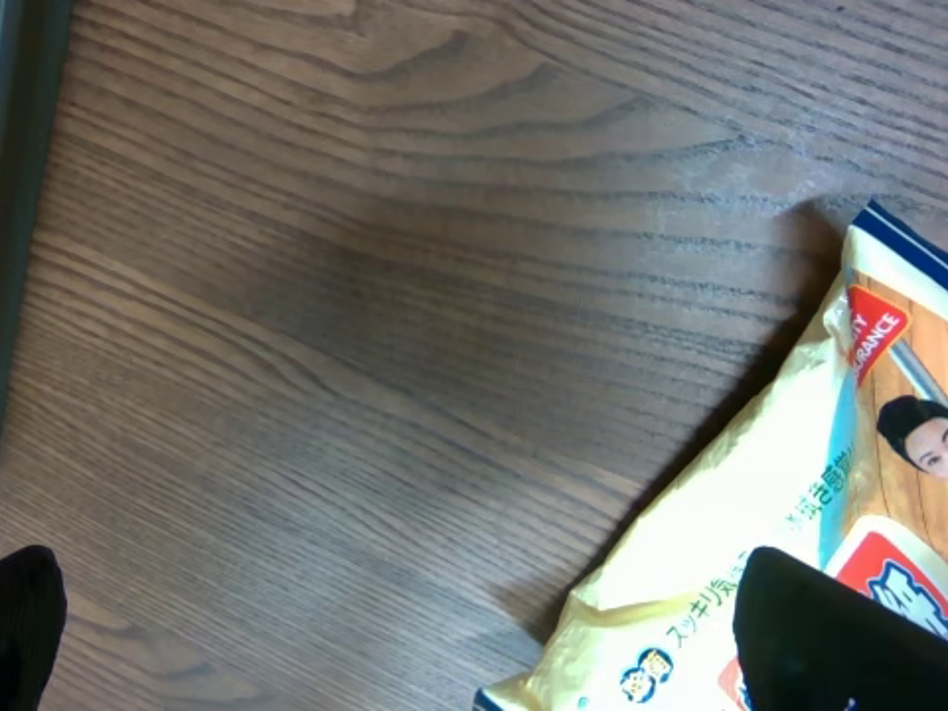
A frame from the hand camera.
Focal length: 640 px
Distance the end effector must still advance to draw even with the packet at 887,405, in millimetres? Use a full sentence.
The approach-axis offset between the TCP and the packet at 887,405 is 83 millimetres.
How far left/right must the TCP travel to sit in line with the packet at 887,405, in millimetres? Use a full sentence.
Laterally, the packet at 887,405 lies away from the gripper tips by 140 millimetres right.
